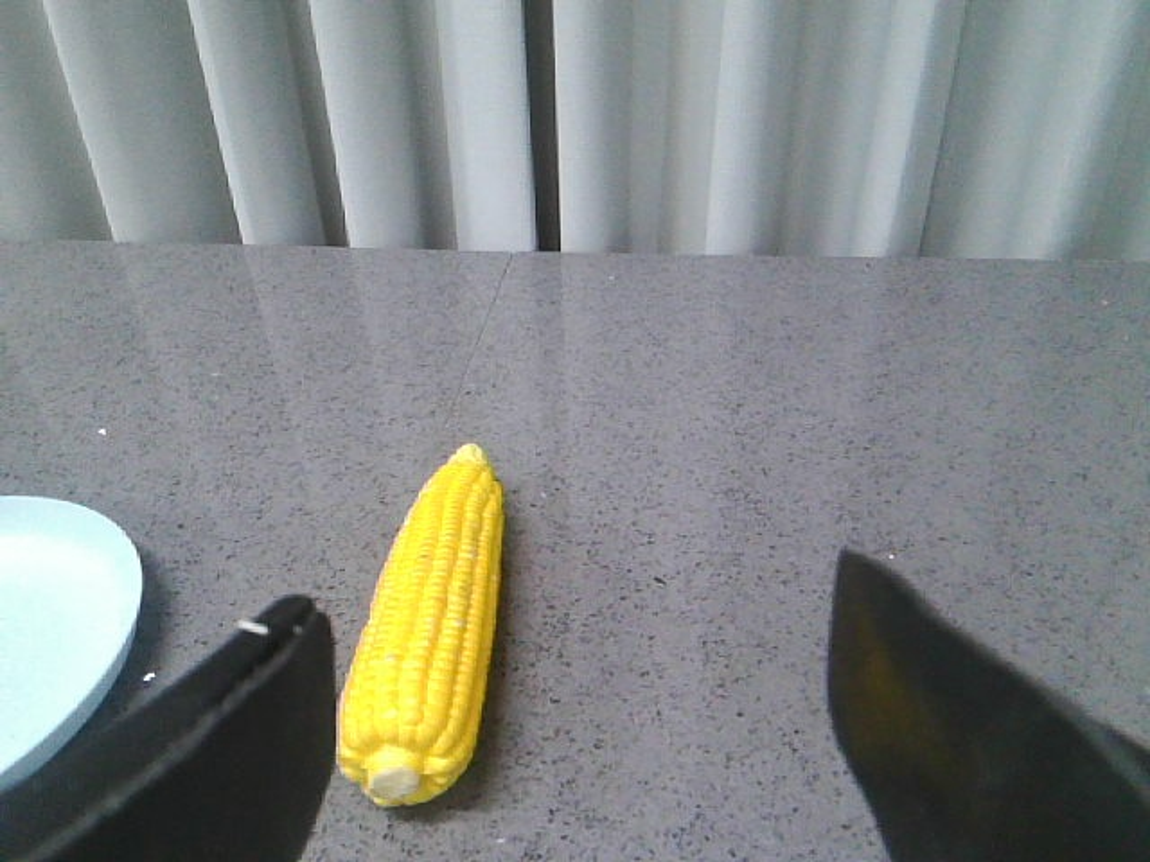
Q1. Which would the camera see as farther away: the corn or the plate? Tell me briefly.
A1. The plate.

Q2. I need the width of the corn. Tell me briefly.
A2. Best guess: 1.8 inches.

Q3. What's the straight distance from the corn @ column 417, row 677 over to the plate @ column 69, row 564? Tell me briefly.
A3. About 8.1 inches apart.

